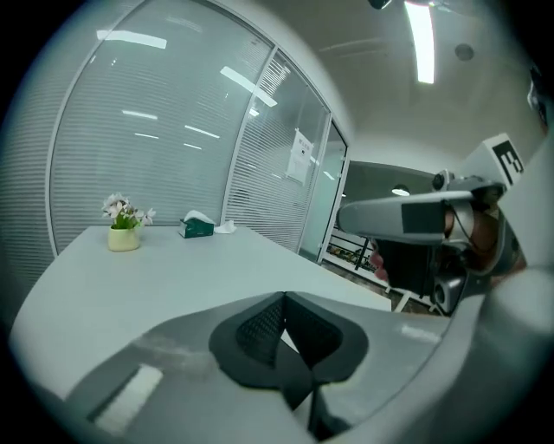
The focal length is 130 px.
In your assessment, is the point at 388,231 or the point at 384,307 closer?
the point at 388,231

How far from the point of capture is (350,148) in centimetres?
191.1

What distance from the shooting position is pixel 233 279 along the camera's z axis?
1.186 feet

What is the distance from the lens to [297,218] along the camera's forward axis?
1454mm

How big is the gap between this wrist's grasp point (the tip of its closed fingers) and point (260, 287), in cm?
28.5

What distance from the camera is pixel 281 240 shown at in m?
1.38

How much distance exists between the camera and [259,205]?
3.376ft

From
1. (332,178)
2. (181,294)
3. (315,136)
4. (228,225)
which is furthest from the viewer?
(332,178)

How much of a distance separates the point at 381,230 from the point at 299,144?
1.30 meters

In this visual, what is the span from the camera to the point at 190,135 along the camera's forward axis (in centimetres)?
54.1

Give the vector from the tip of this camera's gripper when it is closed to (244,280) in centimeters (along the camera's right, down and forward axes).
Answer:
(-11.4, 11.5, 26.2)

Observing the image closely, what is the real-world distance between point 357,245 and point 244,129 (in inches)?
101.34

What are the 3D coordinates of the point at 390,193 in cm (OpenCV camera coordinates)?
(322.8, -91.5, 306.0)

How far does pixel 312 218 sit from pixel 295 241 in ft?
1.30

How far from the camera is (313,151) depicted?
1306mm

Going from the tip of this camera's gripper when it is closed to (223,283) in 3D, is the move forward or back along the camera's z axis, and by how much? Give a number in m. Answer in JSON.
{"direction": "forward", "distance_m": 0.225}

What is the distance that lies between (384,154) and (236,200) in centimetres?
233.1

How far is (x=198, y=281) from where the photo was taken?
30.9 cm

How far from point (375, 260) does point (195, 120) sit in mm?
911

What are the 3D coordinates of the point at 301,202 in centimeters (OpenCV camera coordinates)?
(24.7, -25.4, 142.5)

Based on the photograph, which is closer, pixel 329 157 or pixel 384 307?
pixel 384 307

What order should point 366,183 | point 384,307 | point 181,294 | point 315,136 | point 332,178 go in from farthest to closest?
1. point 366,183
2. point 332,178
3. point 315,136
4. point 384,307
5. point 181,294

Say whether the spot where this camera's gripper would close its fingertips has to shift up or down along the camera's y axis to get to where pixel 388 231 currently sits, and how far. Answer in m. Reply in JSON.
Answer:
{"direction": "up", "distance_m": 0.049}

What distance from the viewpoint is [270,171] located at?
99.9 cm

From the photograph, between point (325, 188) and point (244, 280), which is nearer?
point (244, 280)

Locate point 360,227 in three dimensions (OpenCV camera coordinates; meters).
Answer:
(0.059, 0.002, 0.086)

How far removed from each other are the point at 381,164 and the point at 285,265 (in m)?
2.31
